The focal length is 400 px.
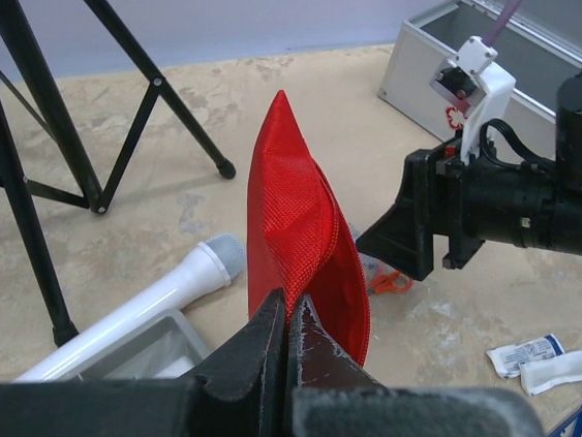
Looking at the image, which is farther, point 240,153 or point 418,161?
point 240,153

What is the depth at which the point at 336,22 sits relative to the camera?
677 mm

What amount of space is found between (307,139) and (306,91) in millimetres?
102

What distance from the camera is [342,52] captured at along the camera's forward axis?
67.3 cm

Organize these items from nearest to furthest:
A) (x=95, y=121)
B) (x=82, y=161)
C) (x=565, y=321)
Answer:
1. (x=82, y=161)
2. (x=565, y=321)
3. (x=95, y=121)

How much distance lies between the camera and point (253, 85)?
1.949ft

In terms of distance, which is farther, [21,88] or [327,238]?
[21,88]

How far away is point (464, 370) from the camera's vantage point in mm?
380

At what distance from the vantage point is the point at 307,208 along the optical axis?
15.3cm

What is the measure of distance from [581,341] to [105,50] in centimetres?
70.0

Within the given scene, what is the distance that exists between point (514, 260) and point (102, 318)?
44.3cm

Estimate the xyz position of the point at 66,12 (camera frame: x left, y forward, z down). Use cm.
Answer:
(28.4, 53.2, -26.1)

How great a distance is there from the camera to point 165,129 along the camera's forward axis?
0.520m

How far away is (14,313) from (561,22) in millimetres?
746

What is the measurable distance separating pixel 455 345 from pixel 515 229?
17.5cm

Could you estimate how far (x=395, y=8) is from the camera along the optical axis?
2.286ft

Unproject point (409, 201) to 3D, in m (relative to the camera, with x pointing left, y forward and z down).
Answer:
(-0.089, 0.299, -0.012)

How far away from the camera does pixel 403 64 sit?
552 mm

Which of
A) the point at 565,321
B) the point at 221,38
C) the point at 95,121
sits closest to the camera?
the point at 565,321

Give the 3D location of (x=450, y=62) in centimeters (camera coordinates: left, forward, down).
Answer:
(-10.7, 26.7, -10.5)

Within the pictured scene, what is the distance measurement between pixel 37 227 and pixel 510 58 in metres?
0.638

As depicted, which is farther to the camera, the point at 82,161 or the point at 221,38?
the point at 221,38

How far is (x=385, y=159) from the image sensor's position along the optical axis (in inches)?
21.15
